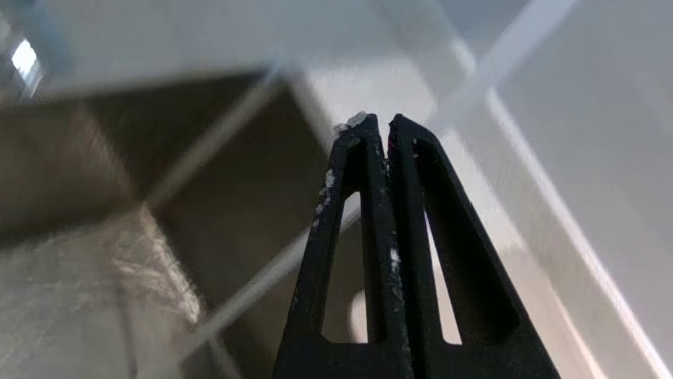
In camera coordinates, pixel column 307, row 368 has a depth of 8.0 cm.
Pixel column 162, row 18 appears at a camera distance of 45.8 cm.
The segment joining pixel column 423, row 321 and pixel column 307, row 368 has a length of 1.7 cm.
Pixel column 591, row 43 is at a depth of 52.9 cm.
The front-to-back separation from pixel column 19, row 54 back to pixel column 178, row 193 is 32.3 cm.
